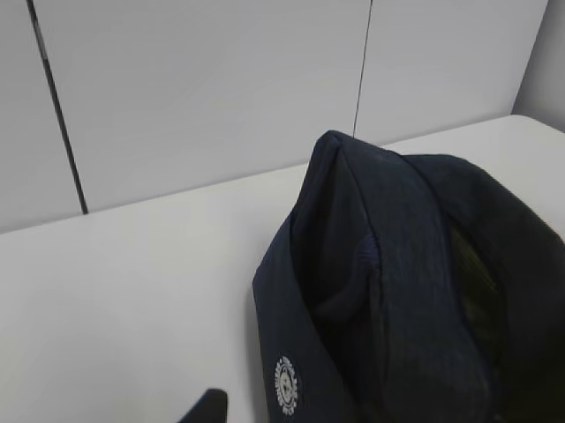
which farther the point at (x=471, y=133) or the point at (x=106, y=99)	the point at (x=471, y=133)
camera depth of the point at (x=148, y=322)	41.6 cm
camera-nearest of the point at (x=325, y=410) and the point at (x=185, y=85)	the point at (x=325, y=410)
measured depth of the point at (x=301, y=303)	29.6 cm
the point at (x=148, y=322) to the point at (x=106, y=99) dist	23.9 cm
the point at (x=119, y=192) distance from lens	53.8 cm
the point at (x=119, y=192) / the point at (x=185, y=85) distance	15.6 cm
